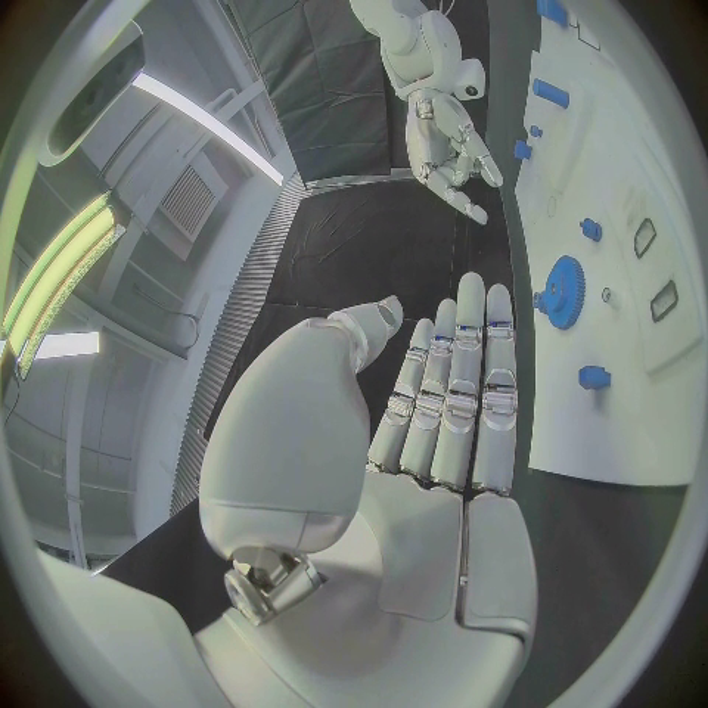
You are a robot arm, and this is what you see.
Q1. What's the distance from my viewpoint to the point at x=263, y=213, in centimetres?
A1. 150.4 centimetres

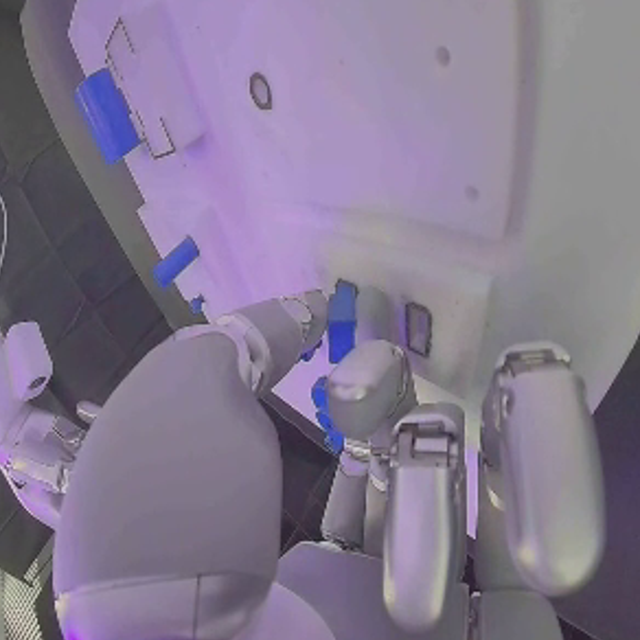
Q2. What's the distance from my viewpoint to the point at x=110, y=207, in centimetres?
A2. 43.6 centimetres

